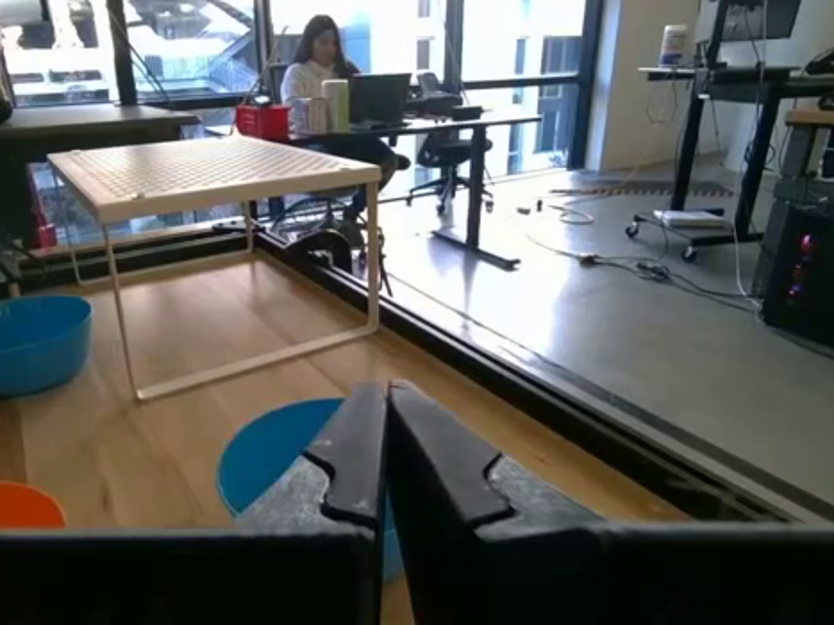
left or right the blue bowl near (40, 354):
left
TCP to the blue bowl near (40, 354) along tool axis:
12.1 in
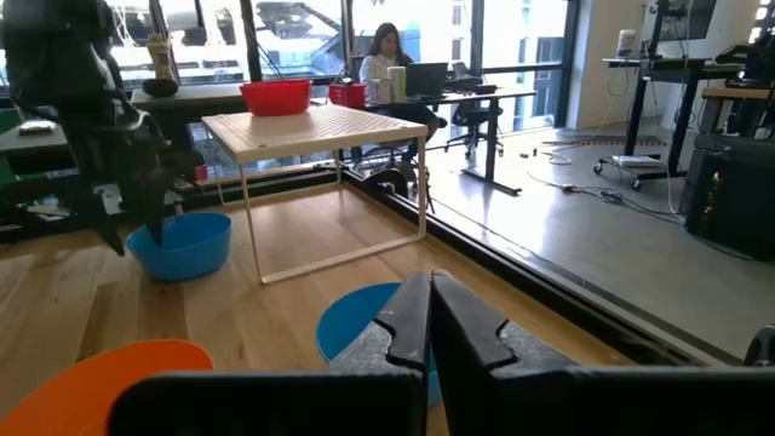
left or right the blue bowl near (189, 254):
left
TCP to the blue bowl near (189, 254) along tool axis:
12.0 in
